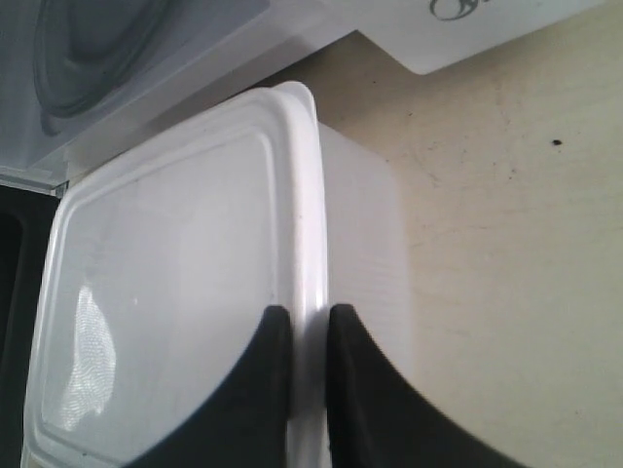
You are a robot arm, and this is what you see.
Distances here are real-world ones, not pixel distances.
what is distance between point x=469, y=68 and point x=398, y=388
13 centimeters
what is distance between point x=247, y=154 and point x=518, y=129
9 centimeters
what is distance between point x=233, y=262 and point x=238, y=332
2 centimeters
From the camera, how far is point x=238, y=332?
15 centimeters
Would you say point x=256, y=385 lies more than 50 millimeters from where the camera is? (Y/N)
Y
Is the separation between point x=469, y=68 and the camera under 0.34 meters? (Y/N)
Y
